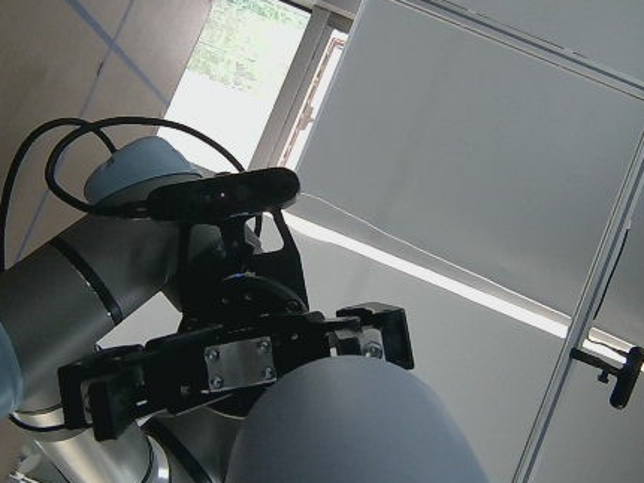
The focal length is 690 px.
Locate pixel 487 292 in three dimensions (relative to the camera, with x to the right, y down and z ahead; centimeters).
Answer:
(56.7, 17.3, 238.9)

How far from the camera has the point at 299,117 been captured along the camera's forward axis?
2752mm

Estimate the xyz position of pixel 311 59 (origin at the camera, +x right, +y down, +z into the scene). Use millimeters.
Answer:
(-41, -723, 2714)

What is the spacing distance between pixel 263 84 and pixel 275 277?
2.426 m

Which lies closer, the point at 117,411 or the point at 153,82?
the point at 117,411

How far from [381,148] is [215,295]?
2021 mm

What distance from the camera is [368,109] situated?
238.0cm

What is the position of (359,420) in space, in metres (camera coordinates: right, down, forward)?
(0.009, 0.042, 0.164)

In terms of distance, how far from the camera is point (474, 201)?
2379 millimetres

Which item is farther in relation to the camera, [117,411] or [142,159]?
[142,159]

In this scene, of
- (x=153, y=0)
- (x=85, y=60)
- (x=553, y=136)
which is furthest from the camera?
(x=553, y=136)

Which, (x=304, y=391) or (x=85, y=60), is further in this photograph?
(x=85, y=60)

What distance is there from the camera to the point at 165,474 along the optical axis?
0.606 metres

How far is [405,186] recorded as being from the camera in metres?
2.387

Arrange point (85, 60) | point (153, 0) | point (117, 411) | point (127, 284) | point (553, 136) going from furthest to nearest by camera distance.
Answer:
1. point (553, 136)
2. point (153, 0)
3. point (85, 60)
4. point (127, 284)
5. point (117, 411)

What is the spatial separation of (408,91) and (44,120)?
167.9 centimetres

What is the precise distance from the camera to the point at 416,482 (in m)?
0.148

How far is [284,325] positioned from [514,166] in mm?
2176

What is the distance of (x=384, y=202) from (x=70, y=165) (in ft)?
4.959

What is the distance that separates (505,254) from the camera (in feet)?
7.827

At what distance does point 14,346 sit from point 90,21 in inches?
21.89

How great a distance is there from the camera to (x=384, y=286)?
238.4 cm

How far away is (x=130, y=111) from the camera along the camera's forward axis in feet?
3.799
